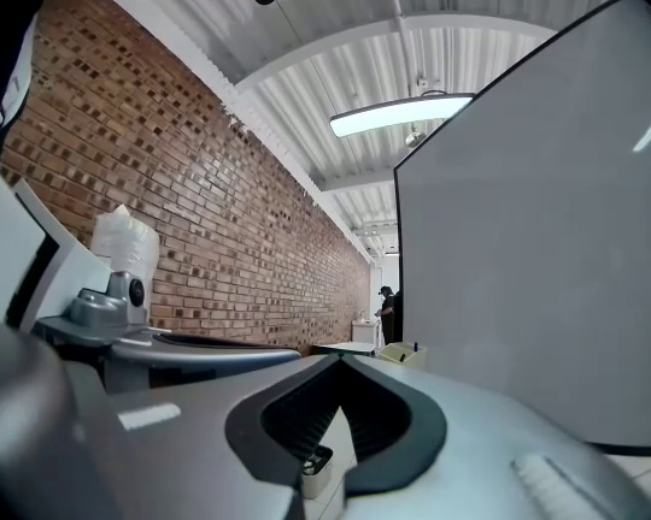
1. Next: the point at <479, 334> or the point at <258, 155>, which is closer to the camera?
The point at <479, 334>.
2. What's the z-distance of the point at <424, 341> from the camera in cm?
46.8 cm.
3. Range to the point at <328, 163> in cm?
226.5 cm.
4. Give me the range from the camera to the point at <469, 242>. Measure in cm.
38.3 cm.
